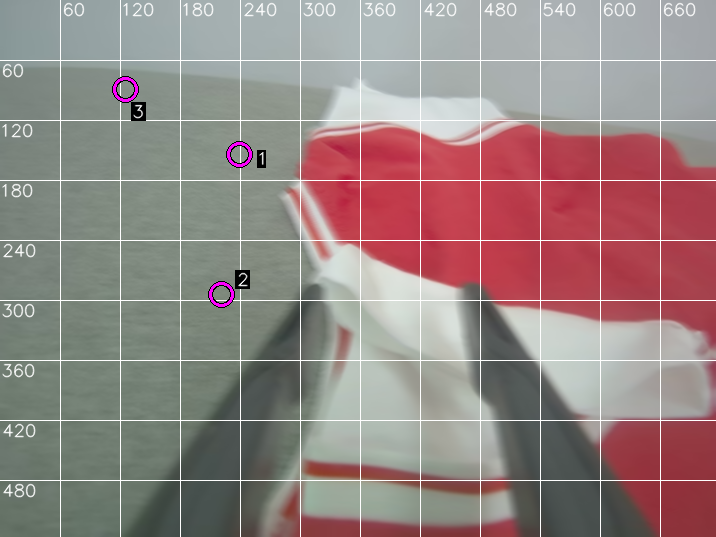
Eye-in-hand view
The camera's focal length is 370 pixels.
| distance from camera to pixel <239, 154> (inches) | 9 |
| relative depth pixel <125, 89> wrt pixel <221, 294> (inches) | 4 |
